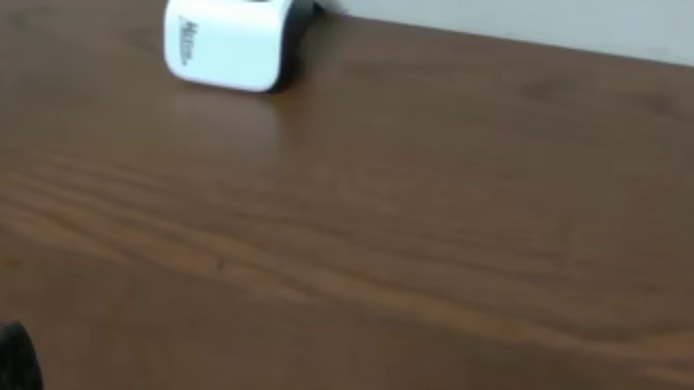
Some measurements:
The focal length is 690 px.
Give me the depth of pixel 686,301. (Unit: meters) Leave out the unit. 0.351
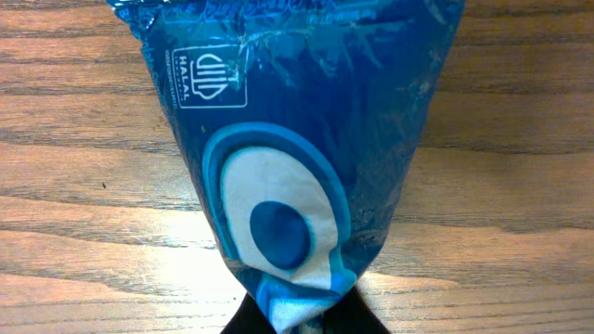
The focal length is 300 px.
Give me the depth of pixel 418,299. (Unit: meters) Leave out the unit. 0.104
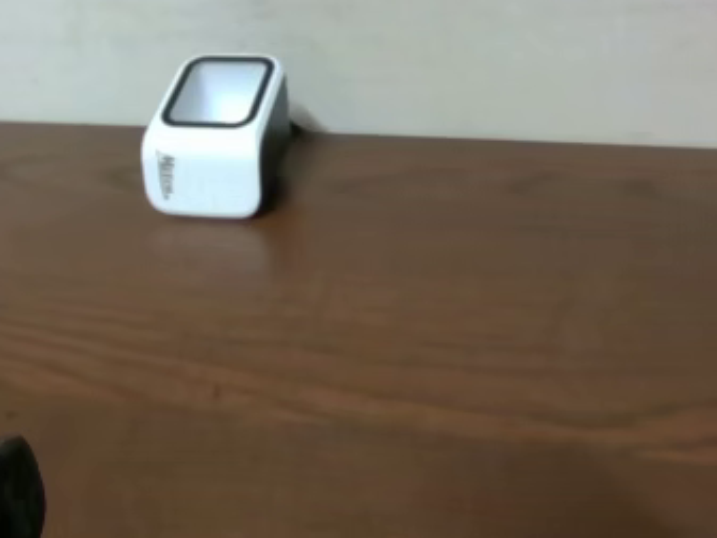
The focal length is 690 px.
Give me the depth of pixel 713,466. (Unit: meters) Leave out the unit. 0.304
